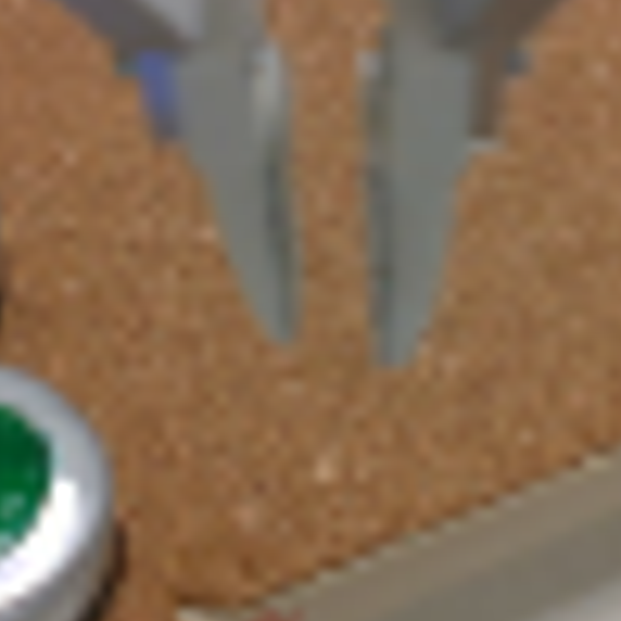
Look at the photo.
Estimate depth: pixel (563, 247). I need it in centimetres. about 39.0 cm
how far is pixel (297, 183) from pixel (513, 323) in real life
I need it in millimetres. about 76 mm
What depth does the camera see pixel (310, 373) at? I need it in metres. about 0.350 m
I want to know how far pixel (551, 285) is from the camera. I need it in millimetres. about 380 mm
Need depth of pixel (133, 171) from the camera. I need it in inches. about 15.1 in
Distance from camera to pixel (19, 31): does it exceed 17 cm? yes
